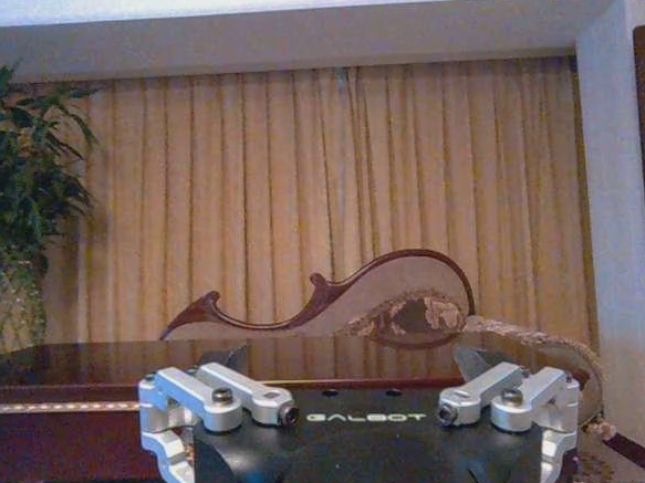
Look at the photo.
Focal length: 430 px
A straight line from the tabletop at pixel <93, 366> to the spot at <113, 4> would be 203.6 centimeters long.
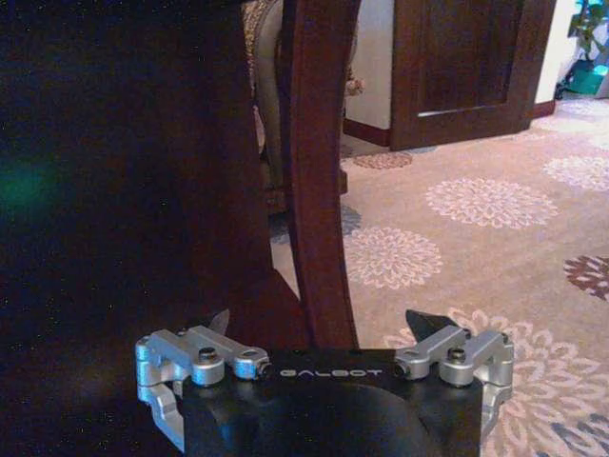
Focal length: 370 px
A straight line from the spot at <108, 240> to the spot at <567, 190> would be 154.4 centimeters long.
